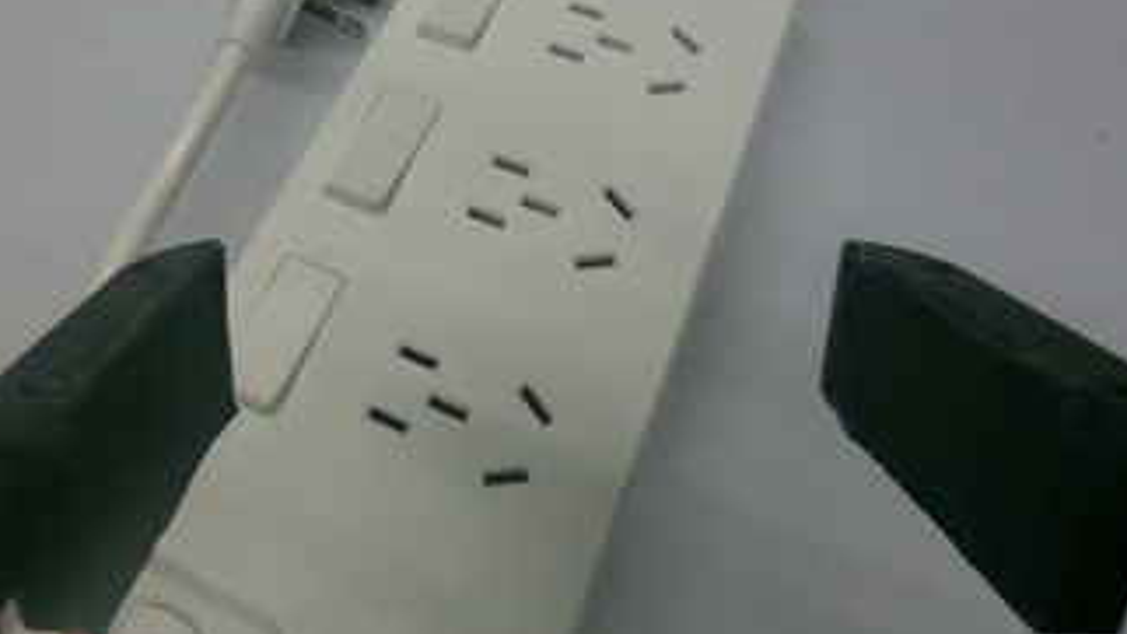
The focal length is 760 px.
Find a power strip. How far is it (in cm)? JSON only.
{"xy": [467, 278], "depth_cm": 14.7}
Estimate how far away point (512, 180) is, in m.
0.155
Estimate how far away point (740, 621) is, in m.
0.141
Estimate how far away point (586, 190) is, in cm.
15.3
